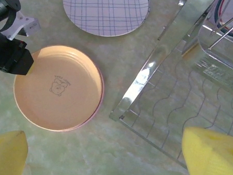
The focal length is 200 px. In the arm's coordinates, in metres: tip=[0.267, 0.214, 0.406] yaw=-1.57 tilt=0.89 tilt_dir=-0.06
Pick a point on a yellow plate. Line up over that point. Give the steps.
Yellow plate: at (59, 87)
Where the gripper would land: (93, 154)
Error right in the image ≈ -0.084 m
Error up in the image ≈ 0.152 m
Image right, in the arm's axes = (cos(yaw), sin(yaw)) = (cos(-1.57), sin(-1.57)) = (0.001, -1.000)
Image up, in the arm's axes = (-sin(yaw), cos(yaw)) = (1.000, 0.001)
Move = error right · image right + error up · image up = -0.084 · (0.001, -1.000) + 0.152 · (1.000, 0.001) = (0.152, 0.084) m
Target = tip + move = (0.267, 0.214) + (0.152, 0.084) = (0.419, 0.298) m
Distance to move = √(0.152² + 0.084²) = 0.174 m
Lined up before moving (within 0.02 m)? 0.174 ≥ 0.02, so no
